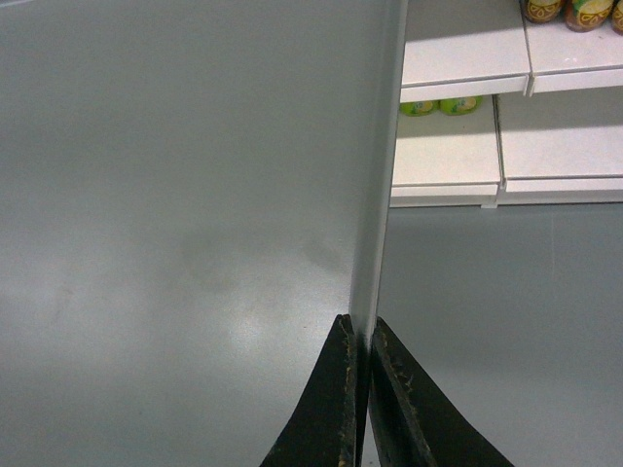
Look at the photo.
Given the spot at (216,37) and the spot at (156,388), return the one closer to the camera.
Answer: spot at (156,388)
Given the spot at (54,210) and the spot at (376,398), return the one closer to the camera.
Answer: spot at (376,398)
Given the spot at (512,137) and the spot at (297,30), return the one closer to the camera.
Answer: spot at (297,30)
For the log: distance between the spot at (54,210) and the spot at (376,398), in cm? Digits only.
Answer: 14
